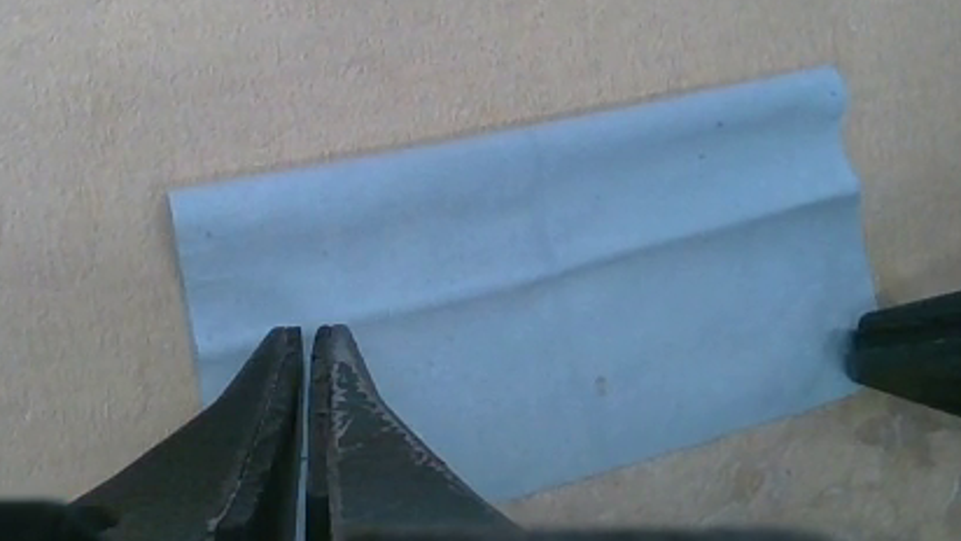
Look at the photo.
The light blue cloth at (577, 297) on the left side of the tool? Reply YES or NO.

NO

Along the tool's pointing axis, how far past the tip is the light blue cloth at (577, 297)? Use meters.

0.020 meters along the approach axis.

